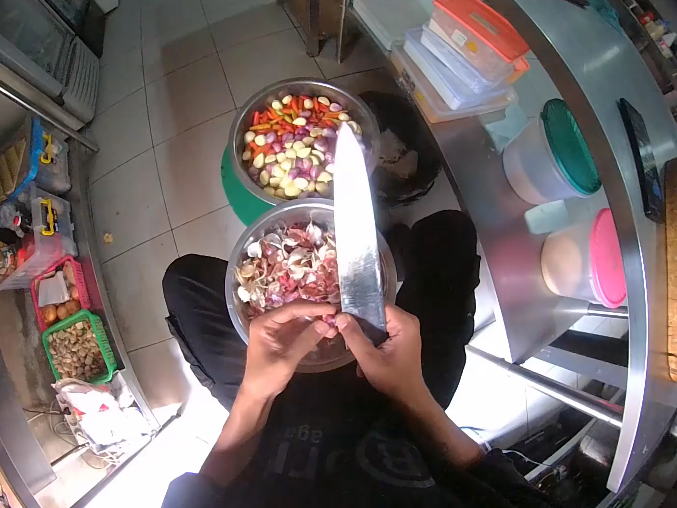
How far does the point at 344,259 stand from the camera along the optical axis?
0.31 m

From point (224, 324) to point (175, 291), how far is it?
13.1cm

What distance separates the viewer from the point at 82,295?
754mm

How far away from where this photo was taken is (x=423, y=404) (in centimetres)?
31.2

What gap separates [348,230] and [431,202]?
3.333 feet

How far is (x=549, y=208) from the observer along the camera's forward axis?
30.58 inches

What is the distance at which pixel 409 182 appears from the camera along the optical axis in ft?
3.14

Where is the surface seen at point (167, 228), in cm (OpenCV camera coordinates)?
(-68.1, -10.6, 104.2)

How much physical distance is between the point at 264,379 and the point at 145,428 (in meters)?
0.85

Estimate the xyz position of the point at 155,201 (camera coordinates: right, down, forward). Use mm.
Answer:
(-752, -227, 1042)

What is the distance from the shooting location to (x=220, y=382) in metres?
0.47

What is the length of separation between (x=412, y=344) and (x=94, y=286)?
1.10 m

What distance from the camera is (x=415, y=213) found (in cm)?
117.5

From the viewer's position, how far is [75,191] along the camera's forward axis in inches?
35.73

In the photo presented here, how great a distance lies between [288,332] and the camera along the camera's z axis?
0.37 metres

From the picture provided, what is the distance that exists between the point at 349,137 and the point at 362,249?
0.11 metres

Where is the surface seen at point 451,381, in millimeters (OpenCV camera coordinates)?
(214, 230, 479)
